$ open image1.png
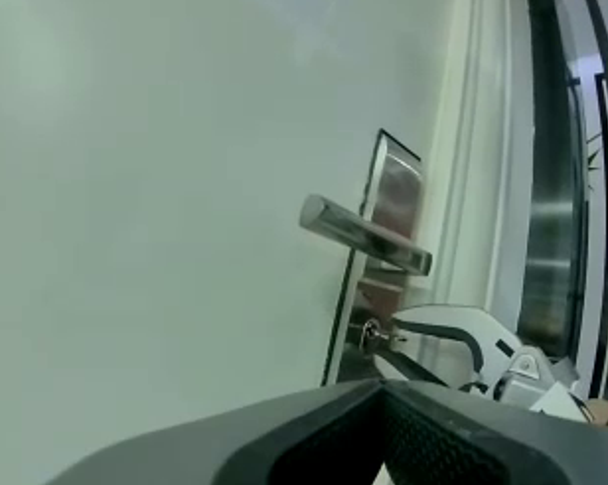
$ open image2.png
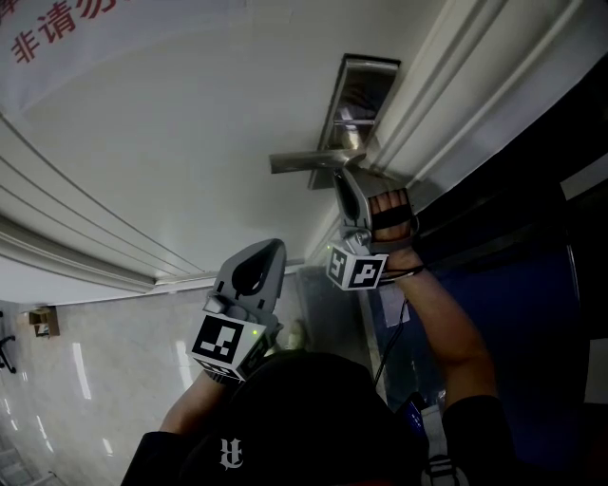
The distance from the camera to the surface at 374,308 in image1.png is 27.0 centimetres.
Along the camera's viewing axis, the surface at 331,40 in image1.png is 25.3 centimetres out.
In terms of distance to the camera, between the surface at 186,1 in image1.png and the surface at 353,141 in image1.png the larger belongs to the surface at 353,141 in image1.png.
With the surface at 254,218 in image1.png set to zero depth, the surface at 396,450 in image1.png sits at -13.4 centimetres.
